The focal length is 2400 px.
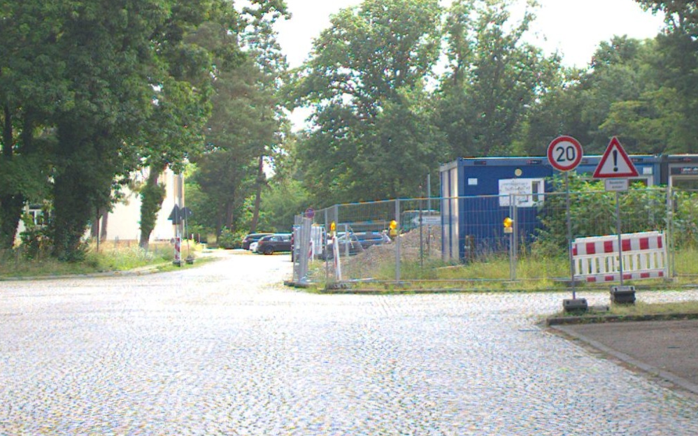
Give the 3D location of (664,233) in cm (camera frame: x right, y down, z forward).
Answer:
(656, 32, 5006)

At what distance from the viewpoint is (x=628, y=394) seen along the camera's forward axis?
23.3 meters

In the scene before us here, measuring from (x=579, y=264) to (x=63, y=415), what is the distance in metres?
35.8

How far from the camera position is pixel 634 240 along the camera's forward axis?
50.3 m

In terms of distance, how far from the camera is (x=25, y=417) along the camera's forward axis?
18.9 meters

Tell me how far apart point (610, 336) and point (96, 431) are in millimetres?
17922

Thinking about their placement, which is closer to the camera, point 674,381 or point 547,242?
point 674,381

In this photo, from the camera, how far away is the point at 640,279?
164ft

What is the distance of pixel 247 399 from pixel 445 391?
2.21 m

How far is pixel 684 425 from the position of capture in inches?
783

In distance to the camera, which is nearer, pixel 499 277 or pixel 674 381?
pixel 674 381

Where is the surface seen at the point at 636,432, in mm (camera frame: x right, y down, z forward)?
(2278, 1691, 19056)

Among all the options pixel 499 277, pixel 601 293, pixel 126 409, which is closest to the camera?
pixel 126 409

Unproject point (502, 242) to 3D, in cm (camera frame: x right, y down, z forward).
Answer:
(369, 59, 5768)

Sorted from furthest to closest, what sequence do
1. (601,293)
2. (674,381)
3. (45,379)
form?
(601,293) → (674,381) → (45,379)

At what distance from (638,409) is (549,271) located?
3196cm

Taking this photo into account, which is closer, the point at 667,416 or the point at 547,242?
the point at 667,416

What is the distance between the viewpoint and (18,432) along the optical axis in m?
17.8

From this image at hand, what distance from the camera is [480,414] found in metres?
20.4

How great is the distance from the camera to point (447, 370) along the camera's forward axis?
26.4 metres

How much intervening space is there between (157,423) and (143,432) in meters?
0.81

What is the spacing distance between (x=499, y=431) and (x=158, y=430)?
9.11 ft

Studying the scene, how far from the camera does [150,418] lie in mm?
19159
